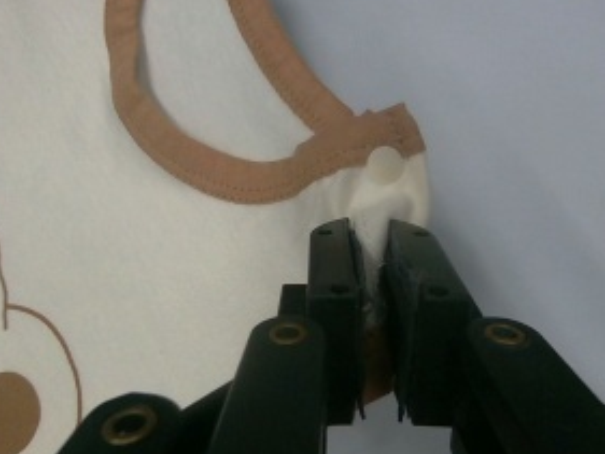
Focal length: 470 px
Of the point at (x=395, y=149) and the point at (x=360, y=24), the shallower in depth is the point at (x=395, y=149).
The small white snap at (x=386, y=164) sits 106mm from the camera.
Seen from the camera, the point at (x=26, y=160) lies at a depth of 173mm.
